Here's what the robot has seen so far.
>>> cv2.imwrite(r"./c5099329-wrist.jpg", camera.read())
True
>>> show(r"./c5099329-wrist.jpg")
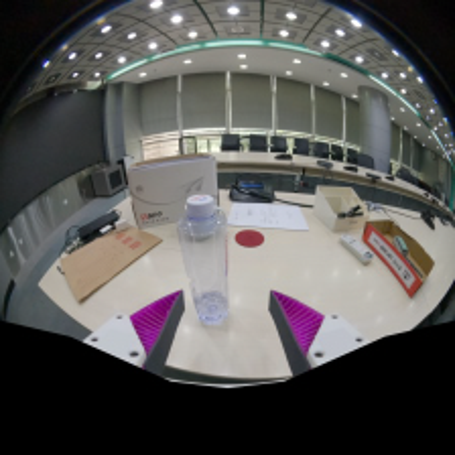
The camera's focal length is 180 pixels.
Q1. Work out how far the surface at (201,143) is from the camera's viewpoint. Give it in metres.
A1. 4.74 meters

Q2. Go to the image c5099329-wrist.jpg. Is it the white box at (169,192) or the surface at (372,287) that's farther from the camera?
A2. The white box at (169,192)

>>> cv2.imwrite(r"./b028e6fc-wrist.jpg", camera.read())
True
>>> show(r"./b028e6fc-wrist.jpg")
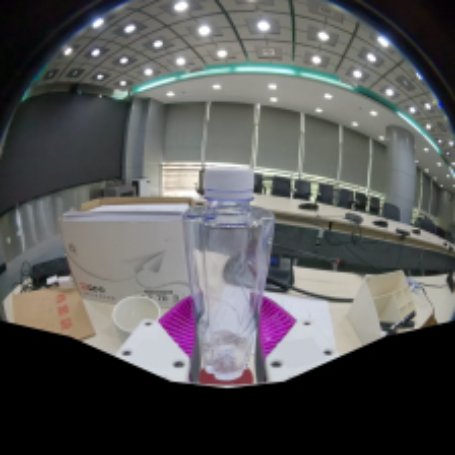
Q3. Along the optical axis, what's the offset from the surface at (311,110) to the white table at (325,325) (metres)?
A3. -3.36 meters

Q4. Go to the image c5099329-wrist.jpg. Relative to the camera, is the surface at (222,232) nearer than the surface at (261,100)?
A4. Yes

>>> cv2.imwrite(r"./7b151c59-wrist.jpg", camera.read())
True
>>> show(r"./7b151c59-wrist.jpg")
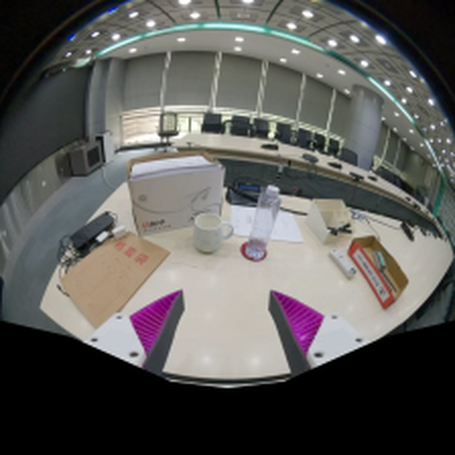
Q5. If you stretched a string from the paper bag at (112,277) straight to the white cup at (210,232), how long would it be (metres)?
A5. 0.32 meters

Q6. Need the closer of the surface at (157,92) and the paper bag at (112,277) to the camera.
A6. The paper bag at (112,277)

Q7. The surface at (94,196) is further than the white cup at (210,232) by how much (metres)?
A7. 1.66 meters

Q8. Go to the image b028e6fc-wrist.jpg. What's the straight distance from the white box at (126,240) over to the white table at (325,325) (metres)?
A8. 0.46 meters

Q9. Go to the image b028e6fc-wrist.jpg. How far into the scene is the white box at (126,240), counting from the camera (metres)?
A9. 0.28 meters

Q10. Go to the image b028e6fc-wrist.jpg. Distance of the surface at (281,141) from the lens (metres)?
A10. 4.45 meters

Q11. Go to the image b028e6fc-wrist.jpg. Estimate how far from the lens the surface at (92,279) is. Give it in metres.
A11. 0.30 meters

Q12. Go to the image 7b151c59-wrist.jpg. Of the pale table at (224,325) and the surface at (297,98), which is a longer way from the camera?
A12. The surface at (297,98)

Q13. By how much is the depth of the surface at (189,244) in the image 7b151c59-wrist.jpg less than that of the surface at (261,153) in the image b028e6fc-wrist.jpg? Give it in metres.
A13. 4.03 meters

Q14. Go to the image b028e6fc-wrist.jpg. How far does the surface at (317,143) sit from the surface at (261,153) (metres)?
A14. 1.81 meters

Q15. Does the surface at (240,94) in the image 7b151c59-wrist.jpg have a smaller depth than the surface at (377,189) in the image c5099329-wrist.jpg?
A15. No

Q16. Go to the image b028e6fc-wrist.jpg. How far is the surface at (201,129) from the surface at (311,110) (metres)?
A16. 3.18 meters

